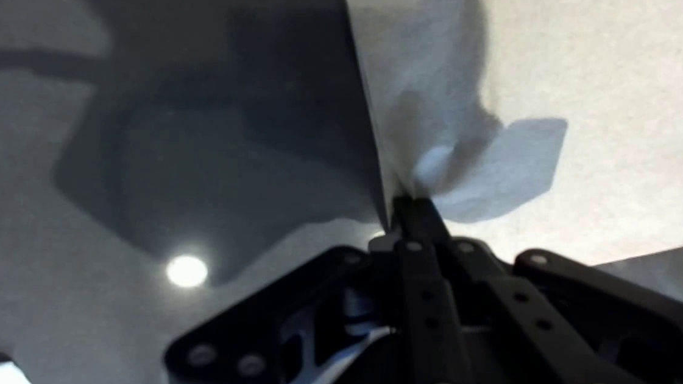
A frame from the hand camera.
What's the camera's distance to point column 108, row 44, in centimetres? 13.6
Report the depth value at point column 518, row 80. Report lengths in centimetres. 15.1
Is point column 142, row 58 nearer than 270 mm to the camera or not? yes
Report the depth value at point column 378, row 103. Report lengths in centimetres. 15.1
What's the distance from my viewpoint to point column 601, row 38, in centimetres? 14.6
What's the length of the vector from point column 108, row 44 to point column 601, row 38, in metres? 0.157
